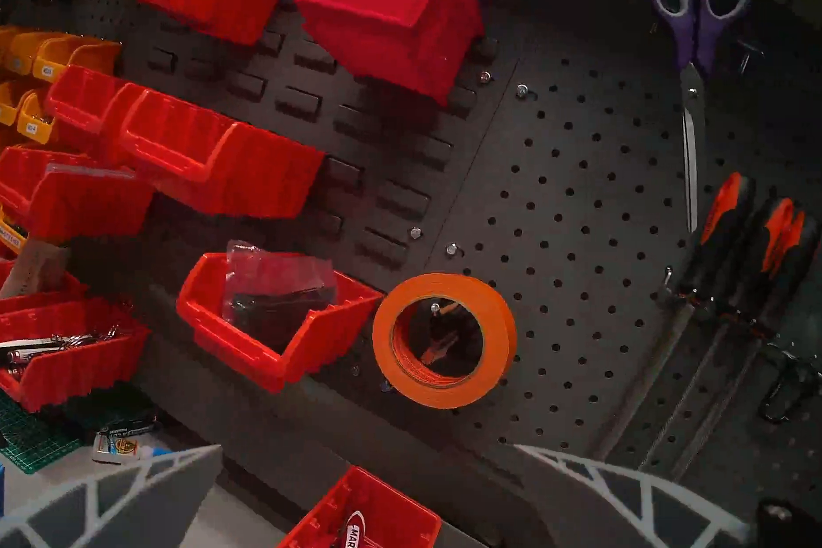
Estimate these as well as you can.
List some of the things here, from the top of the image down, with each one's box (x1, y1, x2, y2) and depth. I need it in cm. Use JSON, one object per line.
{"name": "red plastic bin", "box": [45, 65, 147, 167], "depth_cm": 38.2}
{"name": "red plastic bin", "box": [120, 91, 324, 218], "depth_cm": 28.8}
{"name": "red plastic bin", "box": [177, 253, 383, 392], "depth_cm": 33.0}
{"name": "orange tape roll", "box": [373, 273, 517, 409], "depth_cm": 36.9}

